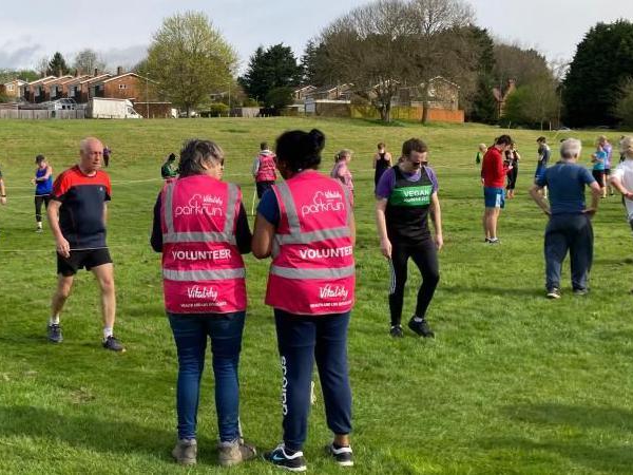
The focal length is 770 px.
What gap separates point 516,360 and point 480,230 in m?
9.48

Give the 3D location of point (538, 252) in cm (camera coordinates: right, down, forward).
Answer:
(389, 27, 1361)

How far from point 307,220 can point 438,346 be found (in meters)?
3.84

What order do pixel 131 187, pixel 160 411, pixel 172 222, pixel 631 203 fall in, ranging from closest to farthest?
pixel 172 222
pixel 160 411
pixel 631 203
pixel 131 187

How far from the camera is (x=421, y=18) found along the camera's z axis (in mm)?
74016

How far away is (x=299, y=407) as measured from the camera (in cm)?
457

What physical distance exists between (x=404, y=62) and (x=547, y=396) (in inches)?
2693

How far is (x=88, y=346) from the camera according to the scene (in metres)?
7.87

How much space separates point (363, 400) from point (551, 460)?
172 cm

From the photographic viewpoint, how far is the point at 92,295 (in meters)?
10.4

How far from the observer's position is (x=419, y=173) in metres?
7.93

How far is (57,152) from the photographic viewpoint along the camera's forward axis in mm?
46251

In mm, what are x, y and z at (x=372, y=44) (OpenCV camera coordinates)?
(5362, -18347, 73308)

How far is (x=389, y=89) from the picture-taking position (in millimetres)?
74196

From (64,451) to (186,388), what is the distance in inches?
35.6

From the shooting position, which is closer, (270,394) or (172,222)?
(172,222)

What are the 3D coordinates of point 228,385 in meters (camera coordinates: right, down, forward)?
(-0.54, 0.91, 4.66)

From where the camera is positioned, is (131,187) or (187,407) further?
(131,187)

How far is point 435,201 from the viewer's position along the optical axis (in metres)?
8.15

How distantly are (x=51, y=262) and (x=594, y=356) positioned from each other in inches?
365

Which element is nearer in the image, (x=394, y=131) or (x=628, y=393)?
(x=628, y=393)

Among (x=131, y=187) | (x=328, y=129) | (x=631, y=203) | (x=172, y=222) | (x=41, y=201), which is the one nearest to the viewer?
(x=172, y=222)

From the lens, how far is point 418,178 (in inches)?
312
